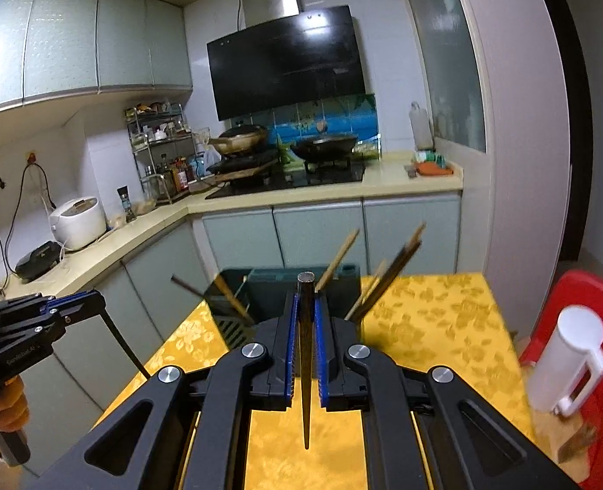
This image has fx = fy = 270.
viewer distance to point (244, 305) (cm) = 35.2
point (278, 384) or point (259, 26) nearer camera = point (278, 384)
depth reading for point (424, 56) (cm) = 102.0
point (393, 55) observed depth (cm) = 111.1
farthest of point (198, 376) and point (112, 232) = point (112, 232)
